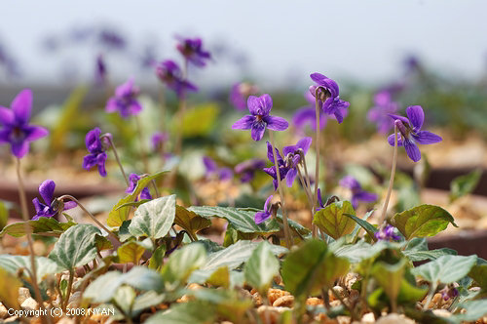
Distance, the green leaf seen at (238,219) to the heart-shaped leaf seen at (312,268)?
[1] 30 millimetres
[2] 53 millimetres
2
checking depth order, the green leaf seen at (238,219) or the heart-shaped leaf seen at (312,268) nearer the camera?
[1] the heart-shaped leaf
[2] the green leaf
1
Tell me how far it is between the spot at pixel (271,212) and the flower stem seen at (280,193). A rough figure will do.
13 millimetres.
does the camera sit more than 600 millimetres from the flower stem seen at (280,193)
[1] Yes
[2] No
2
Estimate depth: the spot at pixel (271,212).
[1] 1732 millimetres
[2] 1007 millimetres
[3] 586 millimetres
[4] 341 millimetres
4
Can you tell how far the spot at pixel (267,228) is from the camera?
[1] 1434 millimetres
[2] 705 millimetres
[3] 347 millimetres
3
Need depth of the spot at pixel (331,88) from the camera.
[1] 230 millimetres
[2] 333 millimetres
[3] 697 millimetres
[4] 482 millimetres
2
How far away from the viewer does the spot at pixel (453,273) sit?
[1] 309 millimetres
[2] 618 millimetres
1
